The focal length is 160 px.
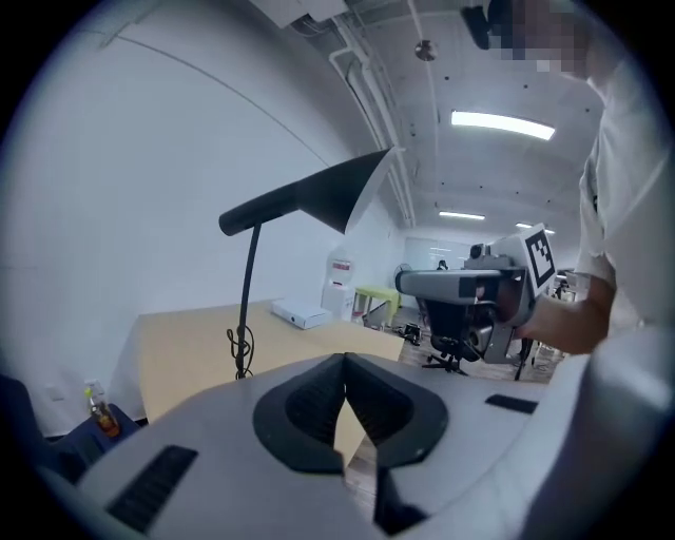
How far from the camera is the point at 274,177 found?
1.040 meters

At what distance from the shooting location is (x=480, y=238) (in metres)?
3.828

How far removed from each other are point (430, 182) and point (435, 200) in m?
0.802

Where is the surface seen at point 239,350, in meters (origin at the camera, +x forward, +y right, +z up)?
(0.255, -0.188, -0.151)

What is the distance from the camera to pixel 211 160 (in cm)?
64.1

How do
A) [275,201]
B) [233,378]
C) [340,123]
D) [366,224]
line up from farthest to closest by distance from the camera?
[366,224] → [340,123] → [233,378] → [275,201]

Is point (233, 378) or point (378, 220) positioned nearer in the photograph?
point (233, 378)

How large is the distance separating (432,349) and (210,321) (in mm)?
2848

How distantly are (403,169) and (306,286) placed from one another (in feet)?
7.443

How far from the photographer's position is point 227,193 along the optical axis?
78.2cm

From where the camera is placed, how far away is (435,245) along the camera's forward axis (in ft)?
15.094

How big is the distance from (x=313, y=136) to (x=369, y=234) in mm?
1920

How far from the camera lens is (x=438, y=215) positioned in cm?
455.9

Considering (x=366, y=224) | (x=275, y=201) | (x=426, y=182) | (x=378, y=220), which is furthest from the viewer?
(x=426, y=182)

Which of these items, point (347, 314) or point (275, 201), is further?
point (347, 314)

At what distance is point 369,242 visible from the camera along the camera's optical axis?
294.0cm

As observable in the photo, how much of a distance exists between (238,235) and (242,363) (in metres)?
0.897

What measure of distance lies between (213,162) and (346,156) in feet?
5.367

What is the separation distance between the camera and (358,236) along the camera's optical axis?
2.456 metres

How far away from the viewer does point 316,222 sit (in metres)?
1.563

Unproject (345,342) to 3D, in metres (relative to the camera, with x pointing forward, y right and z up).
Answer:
(0.729, 0.031, -0.343)

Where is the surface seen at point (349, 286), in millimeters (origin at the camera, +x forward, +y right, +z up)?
(1845, 125, -174)

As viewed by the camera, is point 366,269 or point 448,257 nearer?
point 366,269
